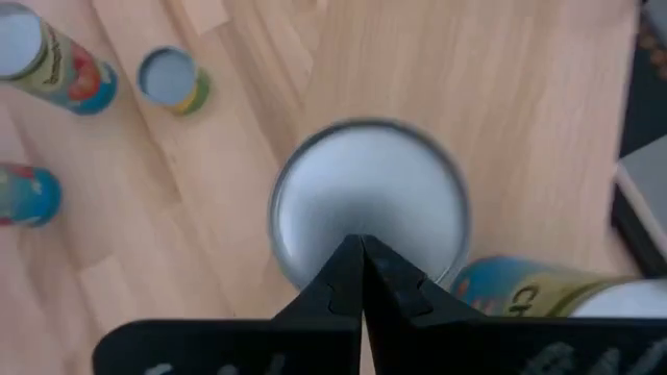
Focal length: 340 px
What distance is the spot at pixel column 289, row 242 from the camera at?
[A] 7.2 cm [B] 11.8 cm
[B] 11.8 cm
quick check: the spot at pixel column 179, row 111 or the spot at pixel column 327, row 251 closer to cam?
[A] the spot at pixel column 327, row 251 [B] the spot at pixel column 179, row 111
[A] the spot at pixel column 327, row 251
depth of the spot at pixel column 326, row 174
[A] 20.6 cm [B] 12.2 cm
[B] 12.2 cm
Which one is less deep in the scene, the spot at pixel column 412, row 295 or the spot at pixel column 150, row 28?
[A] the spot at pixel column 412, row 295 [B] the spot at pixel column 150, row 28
[A] the spot at pixel column 412, row 295
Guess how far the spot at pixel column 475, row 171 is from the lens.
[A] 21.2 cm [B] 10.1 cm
[A] 21.2 cm
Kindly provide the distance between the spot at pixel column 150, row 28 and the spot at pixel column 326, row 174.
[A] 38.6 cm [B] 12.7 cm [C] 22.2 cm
[A] 38.6 cm
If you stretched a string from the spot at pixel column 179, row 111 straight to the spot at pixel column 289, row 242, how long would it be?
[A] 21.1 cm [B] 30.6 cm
[B] 30.6 cm
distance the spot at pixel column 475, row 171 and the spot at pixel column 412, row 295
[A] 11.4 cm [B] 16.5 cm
[B] 16.5 cm
